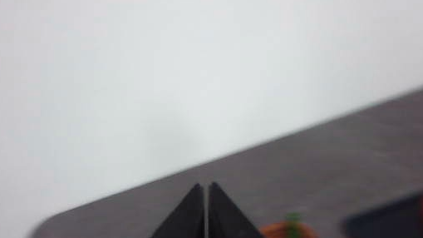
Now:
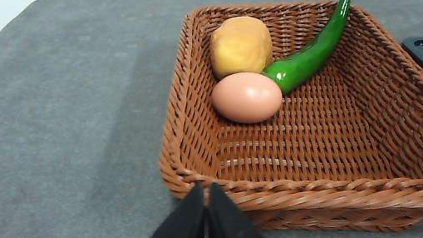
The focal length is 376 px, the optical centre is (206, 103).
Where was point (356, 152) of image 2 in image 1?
out of view
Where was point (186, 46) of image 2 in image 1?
out of view
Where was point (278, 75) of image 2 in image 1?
out of view
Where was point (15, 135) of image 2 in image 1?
out of view
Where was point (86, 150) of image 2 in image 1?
out of view
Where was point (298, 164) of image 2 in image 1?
out of view
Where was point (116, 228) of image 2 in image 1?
out of view
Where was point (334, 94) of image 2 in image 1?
out of view
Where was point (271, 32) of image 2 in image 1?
out of view
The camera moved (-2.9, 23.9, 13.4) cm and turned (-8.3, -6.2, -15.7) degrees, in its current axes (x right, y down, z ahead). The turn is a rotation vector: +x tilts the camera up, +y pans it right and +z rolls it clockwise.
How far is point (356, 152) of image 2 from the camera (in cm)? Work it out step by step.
Match in image 1: out of view, so can't triangulate
Depth ≈ 29.8 cm
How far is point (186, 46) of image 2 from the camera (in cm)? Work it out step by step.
Match in image 1: out of view, so can't triangulate
Depth ≈ 34.9 cm
